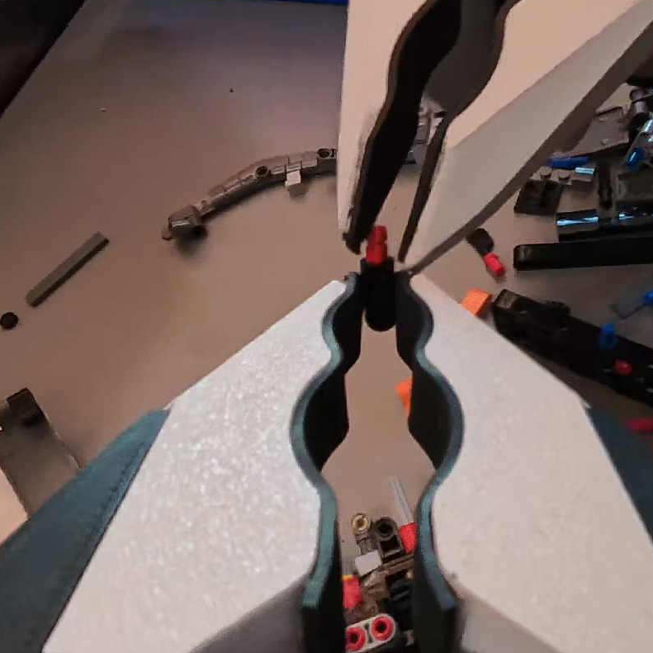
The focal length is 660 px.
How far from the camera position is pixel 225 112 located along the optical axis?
14.84 inches

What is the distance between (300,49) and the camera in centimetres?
38.8

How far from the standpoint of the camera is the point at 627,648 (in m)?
0.061

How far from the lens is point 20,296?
34.8 cm

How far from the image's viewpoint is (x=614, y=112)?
0.934 ft

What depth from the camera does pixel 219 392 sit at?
0.099m

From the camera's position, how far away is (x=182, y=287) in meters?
0.319
